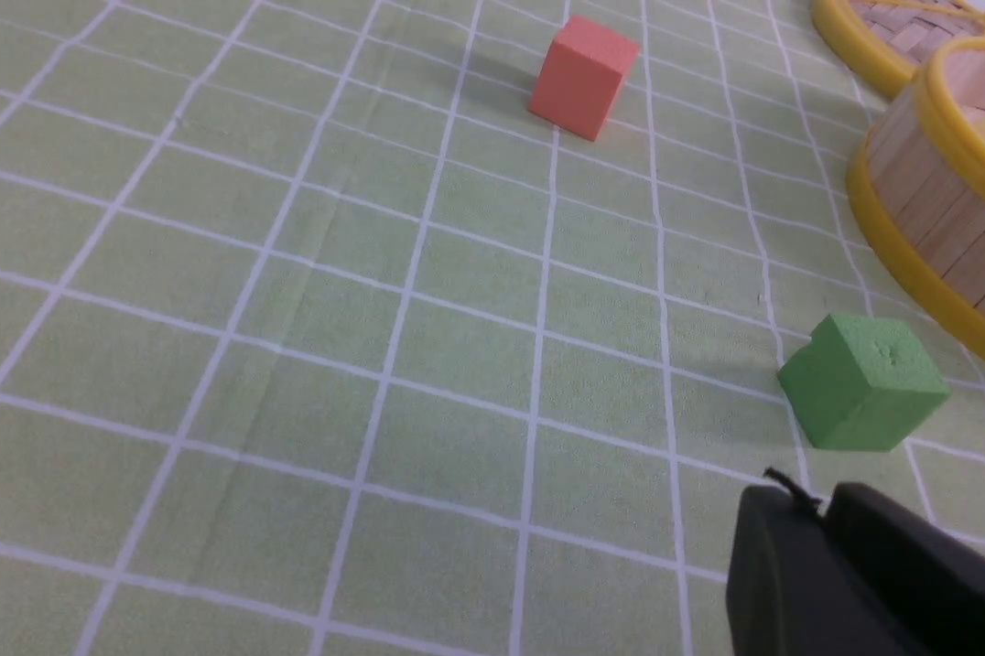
Let's figure out how wide the green cube is. [meters] Answer: 0.052m
Where along the depth axis is the green cube, counting from the camera? [meters] Answer: 0.270m
